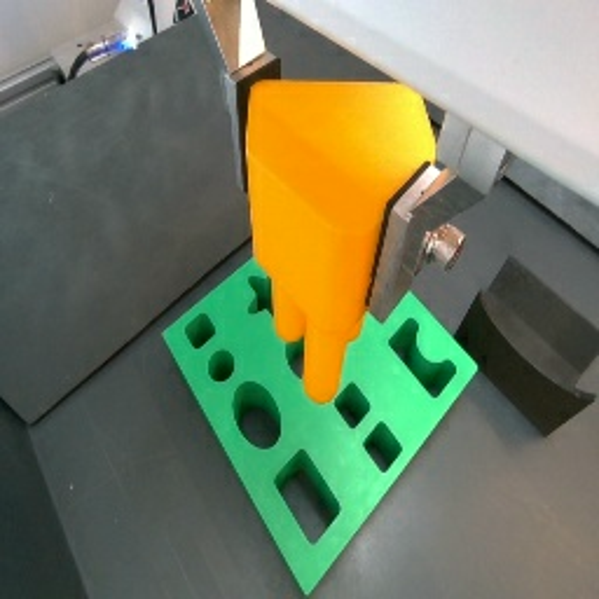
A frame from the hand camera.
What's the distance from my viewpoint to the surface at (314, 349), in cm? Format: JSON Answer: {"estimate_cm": 16.3}
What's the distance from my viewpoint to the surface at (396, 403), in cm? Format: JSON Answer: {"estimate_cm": 34.5}
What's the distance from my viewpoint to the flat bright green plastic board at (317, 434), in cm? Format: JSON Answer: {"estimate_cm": 33.3}
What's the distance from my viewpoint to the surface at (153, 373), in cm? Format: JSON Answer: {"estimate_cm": 41.1}
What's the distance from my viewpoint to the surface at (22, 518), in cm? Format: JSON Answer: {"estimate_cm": 30.2}
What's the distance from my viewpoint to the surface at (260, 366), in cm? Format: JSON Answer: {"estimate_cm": 36.1}
